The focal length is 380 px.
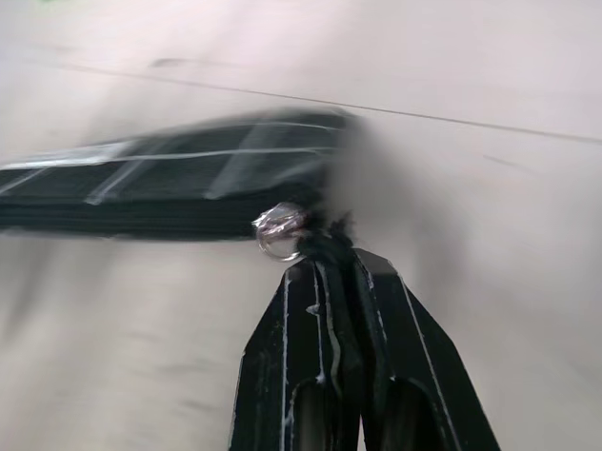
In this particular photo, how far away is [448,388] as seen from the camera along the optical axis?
0.189 feet

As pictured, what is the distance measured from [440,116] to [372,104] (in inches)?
1.41

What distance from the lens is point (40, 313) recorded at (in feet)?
0.705

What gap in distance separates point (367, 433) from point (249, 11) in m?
0.284

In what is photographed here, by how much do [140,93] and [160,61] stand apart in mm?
30

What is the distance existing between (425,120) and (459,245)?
69 mm

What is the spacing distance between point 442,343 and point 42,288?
0.239 meters

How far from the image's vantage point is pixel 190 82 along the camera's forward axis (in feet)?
0.850

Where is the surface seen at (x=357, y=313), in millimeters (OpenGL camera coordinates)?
(10, -16, -69)

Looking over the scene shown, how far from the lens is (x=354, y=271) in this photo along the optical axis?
7.6cm

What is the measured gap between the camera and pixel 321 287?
74 mm

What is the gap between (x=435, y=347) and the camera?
0.204 feet

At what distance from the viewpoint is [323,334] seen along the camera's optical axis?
6.3 cm

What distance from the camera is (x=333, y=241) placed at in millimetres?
88

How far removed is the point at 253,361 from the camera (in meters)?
0.061

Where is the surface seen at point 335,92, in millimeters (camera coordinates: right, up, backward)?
(20, 75, -212)

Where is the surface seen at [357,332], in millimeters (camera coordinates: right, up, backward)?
(10, -19, -67)
